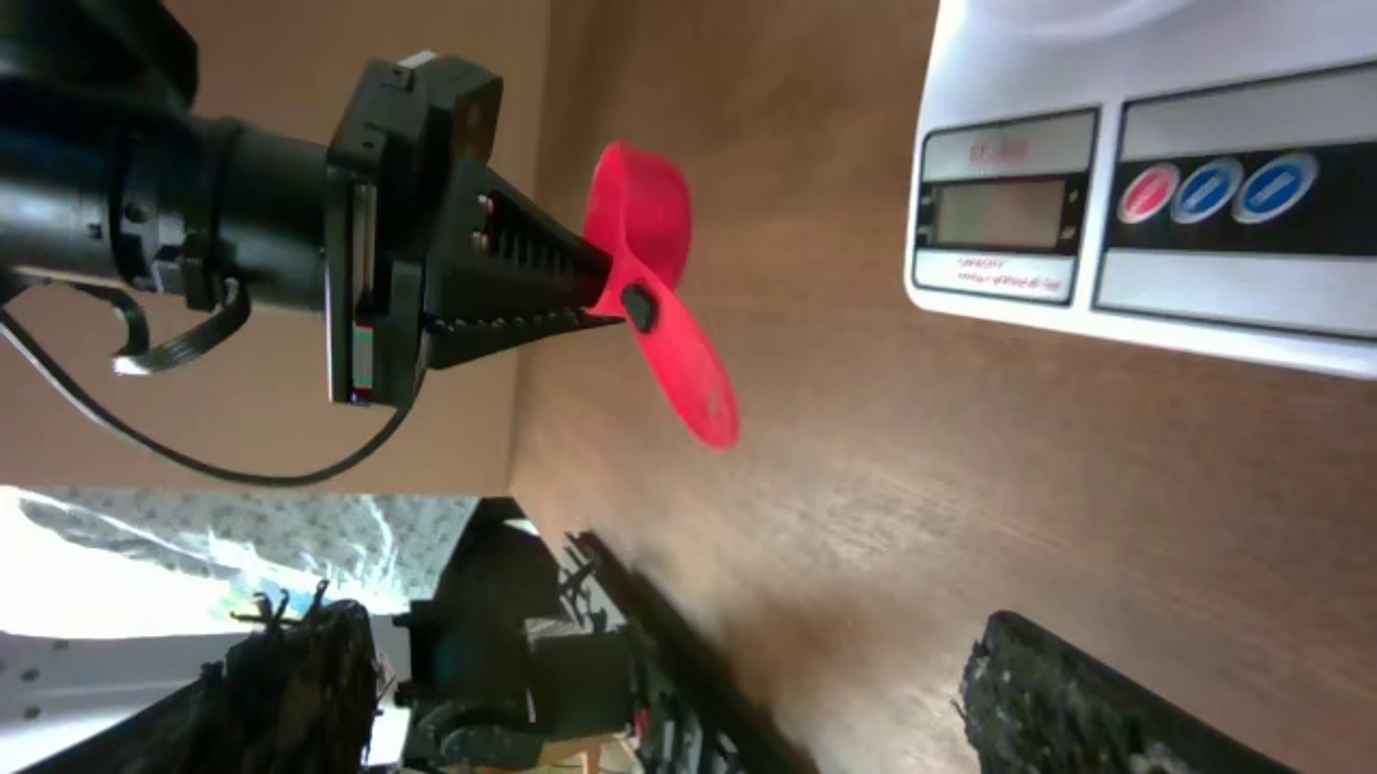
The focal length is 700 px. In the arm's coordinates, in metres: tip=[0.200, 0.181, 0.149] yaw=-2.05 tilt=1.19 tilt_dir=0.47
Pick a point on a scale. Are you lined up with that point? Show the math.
Scale: at (1145, 203)
Going straight down, the gripper lands at: (1294, 579)
Gap right in the image ≈ -0.014 m
Gap up in the image ≈ 0.096 m
Image right, in the arm's axes = (cos(yaw), sin(yaw)) = (cos(-2.05), sin(-2.05)) = (-0.461, -0.887)
Image up, in the arm's axes = (-sin(yaw), cos(yaw)) = (0.887, -0.461)
Move = gap right * image right + gap up * image up = -0.014 * (-0.461, -0.887) + 0.096 * (0.887, -0.461) = (0.092, -0.032) m
Target = tip + move = (0.200, 0.181) + (0.092, -0.032) = (0.292, 0.149) m
Distance to move = sqrt(0.092^2 + (-0.032)^2) = 0.097 m
Lined up (within 0.02 m)? 0.097 >= 0.02, so no
